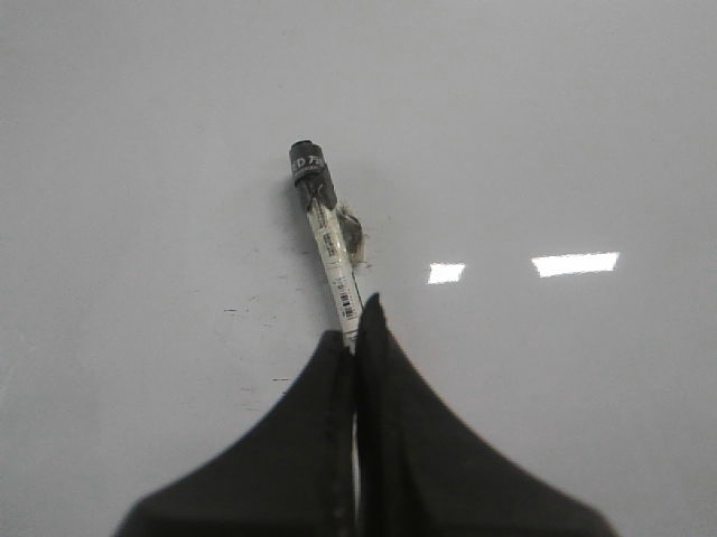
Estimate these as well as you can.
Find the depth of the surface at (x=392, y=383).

0.092 metres.

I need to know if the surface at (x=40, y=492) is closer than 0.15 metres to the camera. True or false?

False.

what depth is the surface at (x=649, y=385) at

0.312 metres.

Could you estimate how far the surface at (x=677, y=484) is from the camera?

0.306 metres.

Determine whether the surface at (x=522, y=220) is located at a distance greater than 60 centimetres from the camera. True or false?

False.

